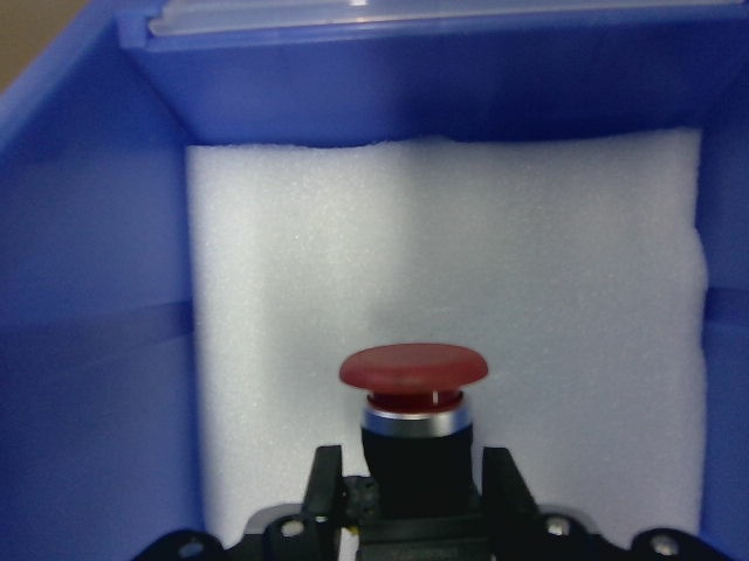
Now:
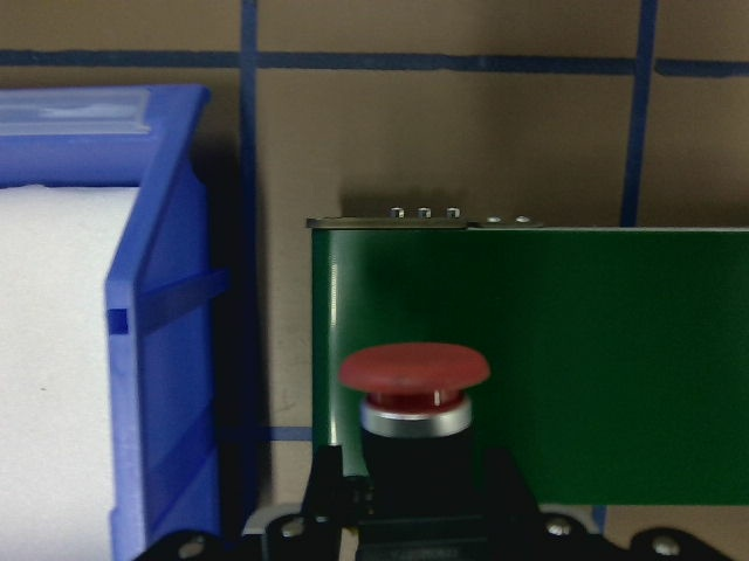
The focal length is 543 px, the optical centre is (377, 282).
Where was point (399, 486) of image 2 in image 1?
moved
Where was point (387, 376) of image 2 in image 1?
moved
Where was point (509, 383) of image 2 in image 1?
out of view
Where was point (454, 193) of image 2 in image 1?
out of view
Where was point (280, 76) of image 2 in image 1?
out of view
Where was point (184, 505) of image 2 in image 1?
out of view
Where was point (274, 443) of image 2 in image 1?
out of view
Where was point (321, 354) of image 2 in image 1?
out of view
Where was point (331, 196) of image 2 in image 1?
out of view
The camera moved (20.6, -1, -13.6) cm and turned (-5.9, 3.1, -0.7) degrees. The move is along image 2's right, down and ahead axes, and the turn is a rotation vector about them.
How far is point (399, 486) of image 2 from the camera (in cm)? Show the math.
Match in image 1: it moved, so can't triangulate
Estimated depth ≈ 13.7 cm
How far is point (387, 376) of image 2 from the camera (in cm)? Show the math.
Match in image 1: it moved, so can't triangulate
Estimated depth ≈ 14.1 cm
